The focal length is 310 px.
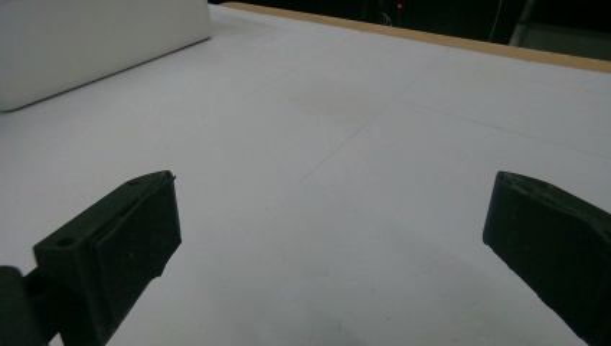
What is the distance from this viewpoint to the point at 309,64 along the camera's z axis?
0.353m

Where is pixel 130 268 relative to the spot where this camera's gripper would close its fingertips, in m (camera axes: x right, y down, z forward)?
(-0.047, 0.014, -0.045)

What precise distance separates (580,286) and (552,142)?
7.96 inches

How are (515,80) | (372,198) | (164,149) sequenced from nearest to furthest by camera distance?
(372,198), (164,149), (515,80)

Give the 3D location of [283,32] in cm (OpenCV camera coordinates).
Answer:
(-3.1, -19.9, 44.2)

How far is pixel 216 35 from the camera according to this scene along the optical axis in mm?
444

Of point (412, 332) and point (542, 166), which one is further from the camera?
point (542, 166)

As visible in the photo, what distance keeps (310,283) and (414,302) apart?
4.8 centimetres

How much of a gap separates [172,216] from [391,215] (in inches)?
5.09

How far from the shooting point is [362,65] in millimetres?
341

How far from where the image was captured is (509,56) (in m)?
0.340

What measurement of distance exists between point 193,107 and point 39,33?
16.0 cm

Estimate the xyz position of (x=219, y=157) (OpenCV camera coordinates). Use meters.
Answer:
(-0.062, -0.011, 0.230)

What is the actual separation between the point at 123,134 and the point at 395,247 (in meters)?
0.233

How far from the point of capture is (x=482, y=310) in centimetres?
13.8

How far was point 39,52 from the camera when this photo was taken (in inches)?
11.66

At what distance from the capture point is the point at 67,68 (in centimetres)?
31.8

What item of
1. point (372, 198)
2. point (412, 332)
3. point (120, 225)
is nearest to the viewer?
point (120, 225)

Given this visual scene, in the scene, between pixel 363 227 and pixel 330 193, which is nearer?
pixel 363 227

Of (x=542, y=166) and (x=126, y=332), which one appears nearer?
(x=126, y=332)

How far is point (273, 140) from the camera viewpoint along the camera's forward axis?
0.243 m

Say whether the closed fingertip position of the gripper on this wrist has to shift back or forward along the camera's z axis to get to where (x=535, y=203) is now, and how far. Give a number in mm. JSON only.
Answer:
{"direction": "back", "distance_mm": 36}

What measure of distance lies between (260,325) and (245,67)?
11.46 inches

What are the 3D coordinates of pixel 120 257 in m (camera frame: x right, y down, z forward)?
(-0.038, 0.017, 0.064)

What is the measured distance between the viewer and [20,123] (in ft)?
0.933

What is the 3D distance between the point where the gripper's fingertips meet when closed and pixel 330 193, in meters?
0.084

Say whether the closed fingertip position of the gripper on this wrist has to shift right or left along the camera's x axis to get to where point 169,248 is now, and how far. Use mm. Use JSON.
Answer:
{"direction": "left", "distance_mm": 45}
